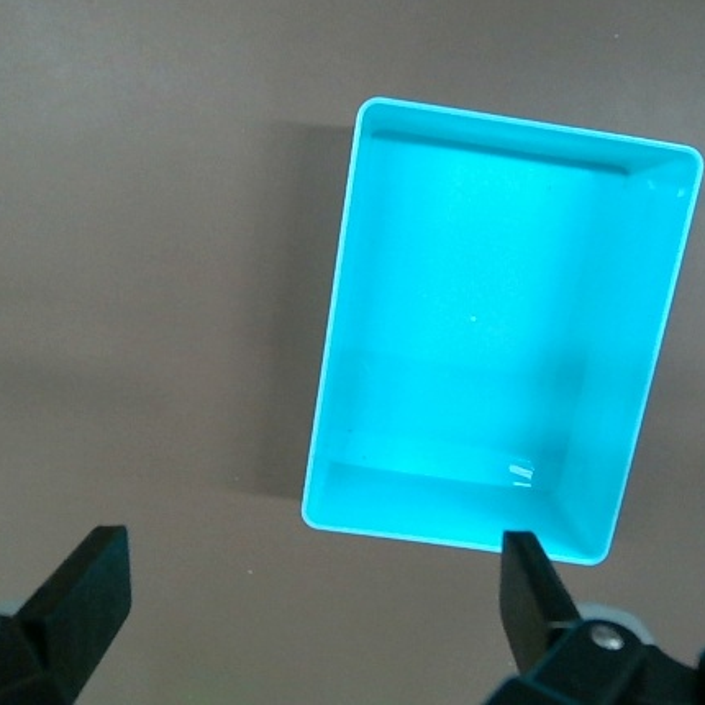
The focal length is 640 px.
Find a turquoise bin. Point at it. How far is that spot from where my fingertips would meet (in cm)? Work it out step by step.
Where the fingertips would meet: pixel (321, 545), depth ≈ 16.4 cm
Turquoise bin: pixel (510, 250), depth ≈ 54.6 cm
Forward = object depth - fingertip depth = 54.6 - 16.4 = 38.2 cm
Right of the fingertips ≈ 13.8 cm
Down from the fingertips ≈ -11.5 cm
Total distance = √(forward² + right² + down²) = √(38.2² + 13.8² + (-11.5)²) = 42.2 cm
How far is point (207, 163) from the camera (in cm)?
53.4
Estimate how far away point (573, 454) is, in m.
0.563
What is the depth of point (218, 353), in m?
0.564
